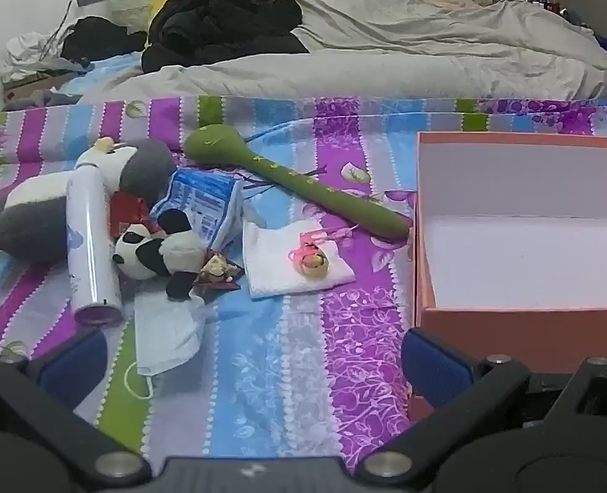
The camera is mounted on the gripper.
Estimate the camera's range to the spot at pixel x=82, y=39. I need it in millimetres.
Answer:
1720
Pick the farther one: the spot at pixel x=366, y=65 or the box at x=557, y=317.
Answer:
spot at pixel x=366, y=65
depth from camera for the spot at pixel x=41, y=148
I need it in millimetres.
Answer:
845
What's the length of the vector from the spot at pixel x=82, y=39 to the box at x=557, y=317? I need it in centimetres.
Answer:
208.2
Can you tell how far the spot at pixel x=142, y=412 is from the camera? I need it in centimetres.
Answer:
37.9
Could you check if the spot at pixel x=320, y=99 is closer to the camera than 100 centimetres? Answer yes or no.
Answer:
yes
